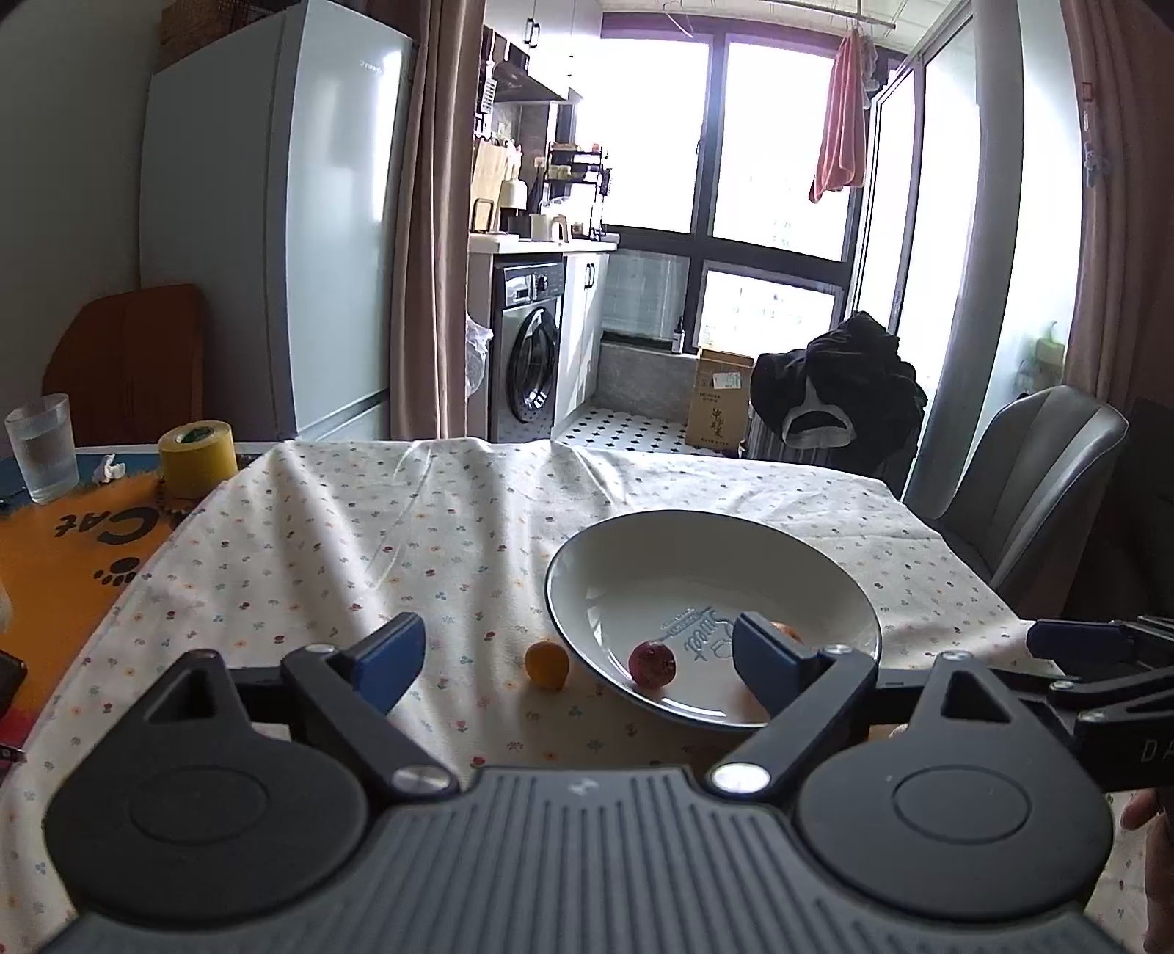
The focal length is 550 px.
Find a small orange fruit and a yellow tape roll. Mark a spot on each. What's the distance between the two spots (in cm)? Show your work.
Small orange fruit: at (547, 665), depth ~ 28.6 cm
Yellow tape roll: at (197, 461), depth ~ 41.7 cm
Difference across the image ~ 36.0 cm
Depth difference = 41.7 - 28.6 = 13.1 cm
Distance = sqrt(difference across the image**2 + depth difference**2) = sqrt(36.0**2 + 13.1**2) = 38.3 cm
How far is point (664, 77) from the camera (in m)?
2.304
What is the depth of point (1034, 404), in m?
0.929
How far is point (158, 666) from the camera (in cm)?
24.2
